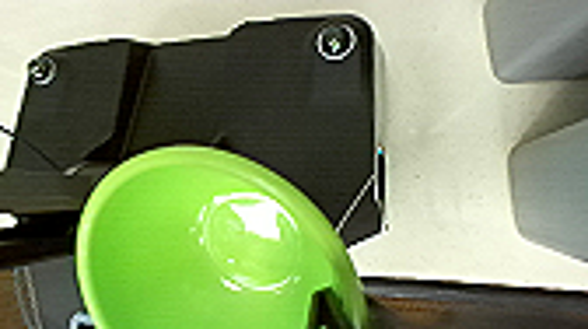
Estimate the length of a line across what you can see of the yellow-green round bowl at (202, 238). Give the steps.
True size ≈ 11.0 cm
Edge pixels: (78, 238), (341, 238)
Size in pixels = 341 - 78 = 263 px
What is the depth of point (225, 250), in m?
0.161
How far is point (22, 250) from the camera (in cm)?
24.6
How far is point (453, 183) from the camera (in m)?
0.682
